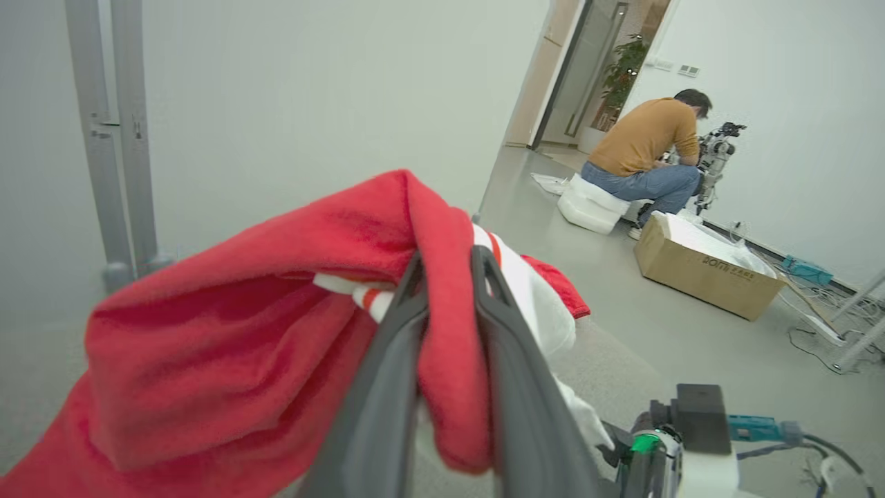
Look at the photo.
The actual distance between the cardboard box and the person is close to 78 centimeters.
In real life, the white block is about 39 centimeters long.
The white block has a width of 27 centimeters.
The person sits 194 centimeters from the camera.
